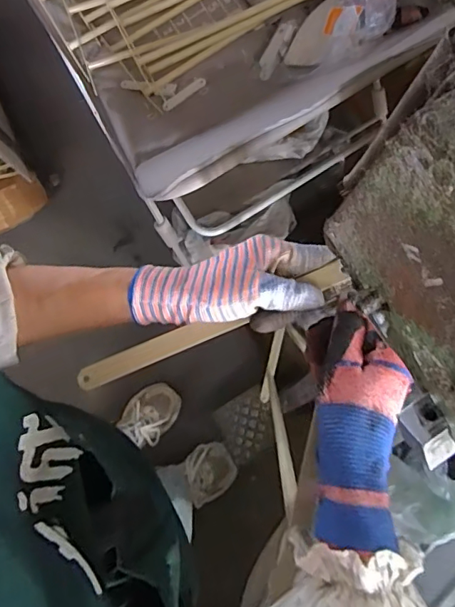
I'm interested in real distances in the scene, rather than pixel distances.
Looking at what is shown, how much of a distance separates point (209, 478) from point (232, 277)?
1216mm

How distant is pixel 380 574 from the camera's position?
13.17 inches

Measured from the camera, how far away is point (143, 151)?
29.44 inches

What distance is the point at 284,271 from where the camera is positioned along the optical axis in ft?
1.29

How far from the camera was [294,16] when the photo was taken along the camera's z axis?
0.77 meters

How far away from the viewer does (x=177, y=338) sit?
1.336ft

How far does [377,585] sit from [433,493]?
3.840 ft

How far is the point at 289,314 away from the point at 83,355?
1269 mm

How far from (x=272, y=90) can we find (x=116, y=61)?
28.5 cm

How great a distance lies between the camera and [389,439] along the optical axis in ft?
1.18

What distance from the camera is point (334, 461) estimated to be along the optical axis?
35.2 cm

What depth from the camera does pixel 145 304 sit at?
395 millimetres

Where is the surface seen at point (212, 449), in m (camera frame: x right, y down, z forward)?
(-0.040, 0.360, 1.531)

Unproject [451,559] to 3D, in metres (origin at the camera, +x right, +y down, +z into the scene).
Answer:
(0.633, 0.660, 1.626)

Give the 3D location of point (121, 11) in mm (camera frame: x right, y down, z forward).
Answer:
(-194, -529, 760)

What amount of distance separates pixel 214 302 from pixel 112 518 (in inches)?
9.75

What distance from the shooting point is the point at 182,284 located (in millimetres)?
384
